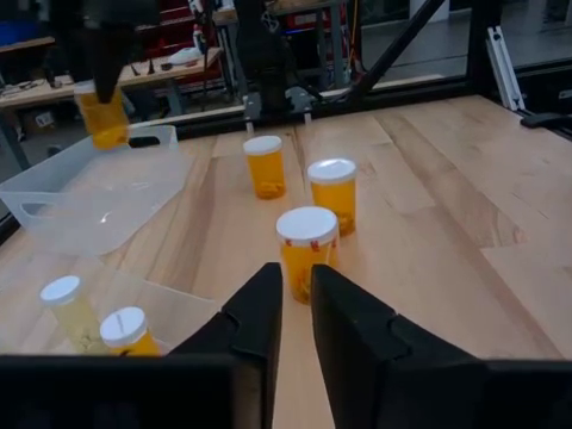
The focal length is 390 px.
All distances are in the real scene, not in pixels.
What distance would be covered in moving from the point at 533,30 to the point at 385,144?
4845 millimetres

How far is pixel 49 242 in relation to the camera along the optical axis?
0.433 metres

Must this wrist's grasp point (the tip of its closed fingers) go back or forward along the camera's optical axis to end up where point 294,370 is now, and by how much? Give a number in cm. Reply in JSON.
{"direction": "forward", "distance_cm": 14.8}

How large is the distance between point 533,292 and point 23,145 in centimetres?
419.8

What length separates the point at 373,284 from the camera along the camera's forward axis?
32.1 centimetres

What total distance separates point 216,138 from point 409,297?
506mm

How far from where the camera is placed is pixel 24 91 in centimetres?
242.7

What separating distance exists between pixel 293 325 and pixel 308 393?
5.8cm

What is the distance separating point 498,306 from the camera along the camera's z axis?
28.4 centimetres

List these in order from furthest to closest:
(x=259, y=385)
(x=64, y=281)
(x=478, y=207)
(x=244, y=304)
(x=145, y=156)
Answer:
(x=145, y=156) → (x=478, y=207) → (x=64, y=281) → (x=244, y=304) → (x=259, y=385)

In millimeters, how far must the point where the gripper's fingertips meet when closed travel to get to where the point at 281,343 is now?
184

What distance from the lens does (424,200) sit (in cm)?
42.4

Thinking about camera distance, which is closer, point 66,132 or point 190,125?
point 190,125

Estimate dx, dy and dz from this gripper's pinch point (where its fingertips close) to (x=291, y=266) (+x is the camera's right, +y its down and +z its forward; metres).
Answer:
(-0.001, 0.019, 0.186)

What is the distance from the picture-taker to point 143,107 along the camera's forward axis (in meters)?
3.237

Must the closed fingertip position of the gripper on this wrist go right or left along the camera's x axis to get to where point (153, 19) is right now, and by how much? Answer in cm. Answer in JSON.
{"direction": "left", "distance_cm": 11.7}

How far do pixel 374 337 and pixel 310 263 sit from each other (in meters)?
0.222

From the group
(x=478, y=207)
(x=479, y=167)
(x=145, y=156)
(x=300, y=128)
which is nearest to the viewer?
(x=478, y=207)

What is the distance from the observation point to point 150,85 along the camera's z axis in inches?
81.15

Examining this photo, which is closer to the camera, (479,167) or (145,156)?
(479,167)

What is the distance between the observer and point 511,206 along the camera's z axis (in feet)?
1.283

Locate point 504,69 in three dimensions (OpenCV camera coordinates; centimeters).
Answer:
(34.9, -23.1, 63.1)

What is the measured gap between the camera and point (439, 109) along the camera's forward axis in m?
0.677

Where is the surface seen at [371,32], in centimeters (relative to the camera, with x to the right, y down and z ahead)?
(99.8, -214.1, 460.5)

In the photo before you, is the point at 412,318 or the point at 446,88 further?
the point at 446,88

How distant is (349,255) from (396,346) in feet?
0.977

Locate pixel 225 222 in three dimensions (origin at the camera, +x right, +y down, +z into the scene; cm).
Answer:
(-6.9, 0.9, 43.9)
